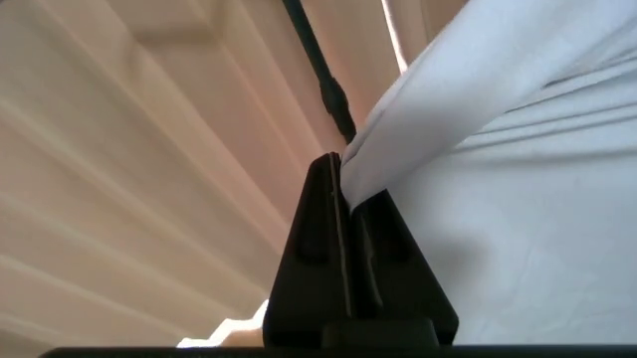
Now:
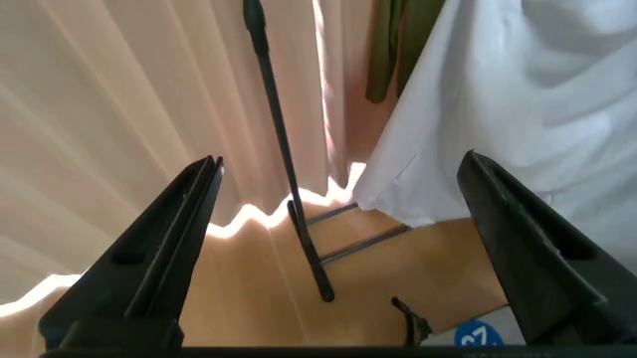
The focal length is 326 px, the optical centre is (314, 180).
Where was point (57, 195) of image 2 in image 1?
[181, 275]
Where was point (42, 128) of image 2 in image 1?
[164, 223]
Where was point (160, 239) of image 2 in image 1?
on the gripper
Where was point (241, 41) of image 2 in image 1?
[326, 113]
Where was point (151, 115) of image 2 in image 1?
[251, 197]
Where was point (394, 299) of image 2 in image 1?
out of view
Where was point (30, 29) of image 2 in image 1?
[148, 146]
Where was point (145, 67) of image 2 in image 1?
[240, 157]
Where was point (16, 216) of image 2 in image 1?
[153, 295]
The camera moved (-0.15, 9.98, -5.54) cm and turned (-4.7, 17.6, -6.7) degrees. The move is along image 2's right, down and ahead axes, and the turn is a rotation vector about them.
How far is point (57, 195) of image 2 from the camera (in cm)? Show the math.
In image 1: (181, 275)
Lens distortion: small
With the camera's turn undone = (181, 275) rotated by (4.7, -17.6, 6.7) degrees = (36, 237)
Parallax in y = 237 - 195 = 42 px
Pixels from centre = 237 - 180 = 57 px
Depth = (focal length * move down - pixels from centre * move ahead) / parallax = (326 * 9.98 - 57 * (-5.54)) / 42 = (3253.48 - (-315.78)) / 42 = 3569.26 / 42 = 85.0 cm
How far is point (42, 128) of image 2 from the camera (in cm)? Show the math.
In image 1: (164, 223)
Lens distortion: small
With the camera's turn undone = (164, 223) rotated by (4.7, -17.6, 6.7) degrees = (15, 174)
Parallax in y = 174 - 128 = 46 px
Pixels from centre = 174 - 180 = -6 px
Depth = (focal length * move down - pixels from centre * move ahead) / parallax = (326 * 9.98 - (-6) * (-5.54)) / 46 = (3253.48 - 33.24) / 46 = 3220.24 / 46 = 70.0 cm
